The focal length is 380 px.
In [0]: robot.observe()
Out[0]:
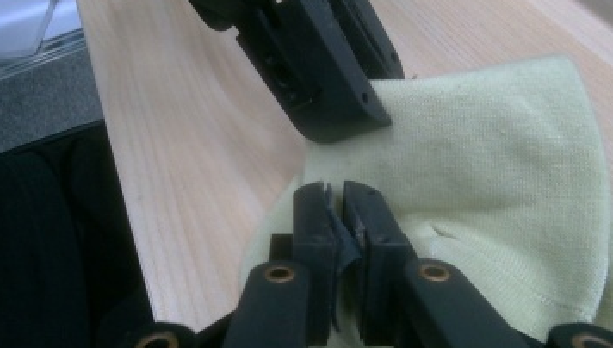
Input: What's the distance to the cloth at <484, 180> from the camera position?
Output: 0.103m
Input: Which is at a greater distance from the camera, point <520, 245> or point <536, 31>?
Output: Point <536, 31>
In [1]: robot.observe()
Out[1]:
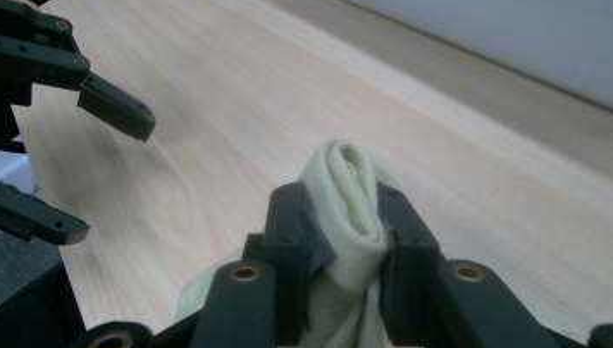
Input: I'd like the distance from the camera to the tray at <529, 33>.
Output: 0.170m
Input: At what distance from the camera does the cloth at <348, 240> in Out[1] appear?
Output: 0.079m
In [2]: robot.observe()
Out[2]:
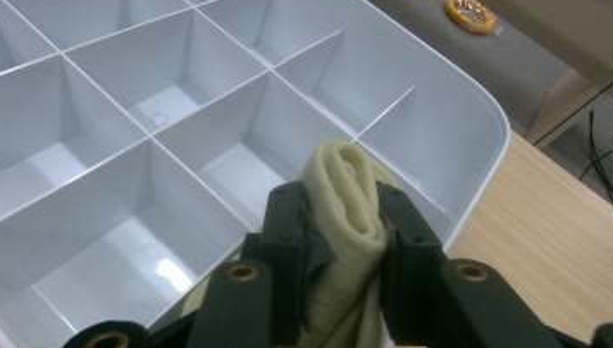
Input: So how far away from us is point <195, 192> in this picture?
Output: 0.164m
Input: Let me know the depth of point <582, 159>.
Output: 1.678m
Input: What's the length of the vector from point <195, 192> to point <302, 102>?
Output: 0.078m
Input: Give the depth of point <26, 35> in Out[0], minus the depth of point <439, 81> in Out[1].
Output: 0.818m
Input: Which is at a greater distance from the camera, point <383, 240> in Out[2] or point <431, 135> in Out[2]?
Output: Point <431, 135> in Out[2]
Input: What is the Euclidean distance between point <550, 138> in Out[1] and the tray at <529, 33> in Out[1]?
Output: 0.048m
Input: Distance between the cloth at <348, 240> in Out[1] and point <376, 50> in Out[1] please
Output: 0.174m
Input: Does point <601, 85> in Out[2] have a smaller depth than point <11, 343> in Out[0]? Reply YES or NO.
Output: NO
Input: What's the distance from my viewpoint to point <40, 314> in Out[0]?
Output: 0.190m
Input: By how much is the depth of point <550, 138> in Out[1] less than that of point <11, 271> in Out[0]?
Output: 0.038m
